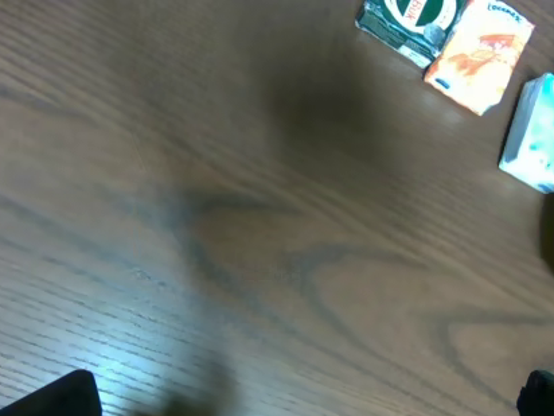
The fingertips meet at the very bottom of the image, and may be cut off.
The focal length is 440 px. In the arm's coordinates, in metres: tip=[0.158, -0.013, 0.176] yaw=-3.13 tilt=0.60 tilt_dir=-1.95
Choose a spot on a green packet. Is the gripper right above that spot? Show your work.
Green packet: pixel (408, 22)
Where the gripper would land: (230, 323)
Gap right in the picture ≈ 0.110 m
Gap up in the picture ≈ 0.199 m
Picture right, in the arm's axes = (cos(yaw), sin(yaw)) = (cos(-3.13), sin(-3.13)) = (-1.000, -0.012)
Picture up, in the arm's axes = (-sin(yaw), cos(yaw)) = (0.012, -1.000)
Move = gap right × picture right + gap up × picture up = 0.110 × (-1.000, -0.012) + 0.199 × (0.012, -1.000) = (-0.108, -0.200) m
New position = tip + move = (0.158, -0.013) + (-0.108, -0.200) = (0.050, -0.213) m
Distance to move = √((-0.108)² + (-0.200)²) = 0.227 m
Lined up (within 0.02 m)? 0.227 ≥ 0.02, so no
